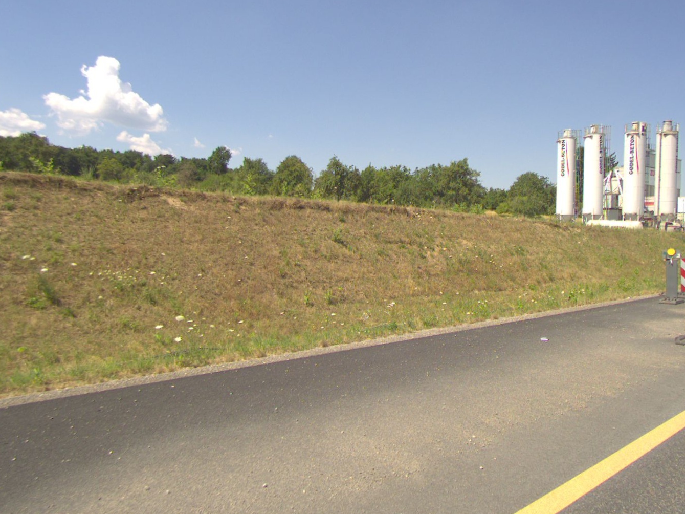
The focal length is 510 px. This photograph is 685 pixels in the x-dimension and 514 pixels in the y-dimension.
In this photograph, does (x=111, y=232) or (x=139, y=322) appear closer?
(x=139, y=322)

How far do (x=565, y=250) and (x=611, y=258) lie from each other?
415 centimetres

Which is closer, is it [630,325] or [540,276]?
[630,325]

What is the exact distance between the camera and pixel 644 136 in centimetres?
7355

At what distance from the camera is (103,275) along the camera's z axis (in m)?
10.0

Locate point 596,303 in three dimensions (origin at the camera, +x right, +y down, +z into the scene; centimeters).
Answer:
(677, 120, 1349)

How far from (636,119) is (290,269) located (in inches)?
3117

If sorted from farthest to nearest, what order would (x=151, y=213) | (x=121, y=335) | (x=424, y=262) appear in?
(x=424, y=262) > (x=151, y=213) > (x=121, y=335)

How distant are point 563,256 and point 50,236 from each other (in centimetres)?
1916

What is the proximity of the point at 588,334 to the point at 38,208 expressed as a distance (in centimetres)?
1111

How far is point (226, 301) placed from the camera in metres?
10.8

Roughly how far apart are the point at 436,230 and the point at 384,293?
6070 millimetres

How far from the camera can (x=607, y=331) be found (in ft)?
29.1

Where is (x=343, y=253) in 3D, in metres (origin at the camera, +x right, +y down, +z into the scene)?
(0.04, -0.11, 14.54)

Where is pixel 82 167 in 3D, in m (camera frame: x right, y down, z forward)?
(-6.34, -2.09, 12.43)

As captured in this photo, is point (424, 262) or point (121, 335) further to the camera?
point (424, 262)

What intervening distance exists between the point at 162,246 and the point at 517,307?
9267 millimetres

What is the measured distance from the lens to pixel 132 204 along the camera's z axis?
1244 cm

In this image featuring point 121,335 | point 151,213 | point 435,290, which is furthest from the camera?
point 435,290

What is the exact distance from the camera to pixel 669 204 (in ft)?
244

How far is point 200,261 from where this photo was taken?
1159 cm

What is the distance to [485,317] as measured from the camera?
37.4ft

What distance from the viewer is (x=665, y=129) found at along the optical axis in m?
74.2
